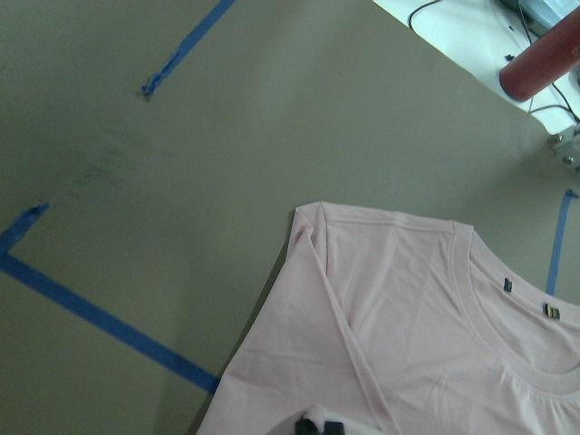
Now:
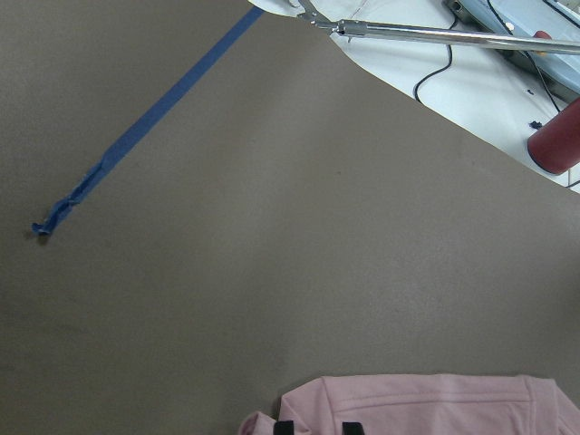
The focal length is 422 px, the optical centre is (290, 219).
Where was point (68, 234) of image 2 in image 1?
[162, 96]
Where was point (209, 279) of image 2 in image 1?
[251, 135]
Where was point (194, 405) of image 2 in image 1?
[243, 205]
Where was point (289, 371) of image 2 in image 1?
[300, 195]
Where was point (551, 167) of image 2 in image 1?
[516, 95]
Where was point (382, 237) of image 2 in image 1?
[368, 123]
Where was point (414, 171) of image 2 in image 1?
[396, 79]
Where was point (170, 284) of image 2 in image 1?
[227, 135]
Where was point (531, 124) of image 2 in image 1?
[506, 57]
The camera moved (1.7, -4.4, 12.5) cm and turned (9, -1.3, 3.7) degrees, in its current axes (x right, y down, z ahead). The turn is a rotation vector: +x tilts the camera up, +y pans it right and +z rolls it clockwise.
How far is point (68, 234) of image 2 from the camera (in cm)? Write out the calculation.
In image 1: (162, 96)
Lens distortion: small
With the camera's turn undone = (162, 96) rotated by (-9, 1.3, -3.7) degrees = (171, 174)
Parallax in x = 171 - 68 = 103 px
Pixels from centre = 171 - 290 = -119 px
Depth = (focal length × move right - pixels from centre × move ahead) / parallax = (422 × 1.7 - (-119) × 12.5) / 103 = (717.4 - (-1487.5)) / 103 = 2204.9 / 103 = 21.4 cm
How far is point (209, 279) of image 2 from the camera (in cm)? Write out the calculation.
In image 1: (251, 135)
Lens distortion: small
With the camera's turn undone = (251, 135) rotated by (-9, 1.3, -3.7) degrees = (258, 205)
Parallax in y = 205 - 279 = -74 px
Pixels from centre = 205 - 219 = -14 px
Depth = (focal length × move down - pixels from centre × move ahead) / parallax = (422 × (-4.4) - (-14) × 12.5) / (-74) = (-1856.8 - (-175)) / (-74) = -1681.8 / (-74) = 22.7 cm
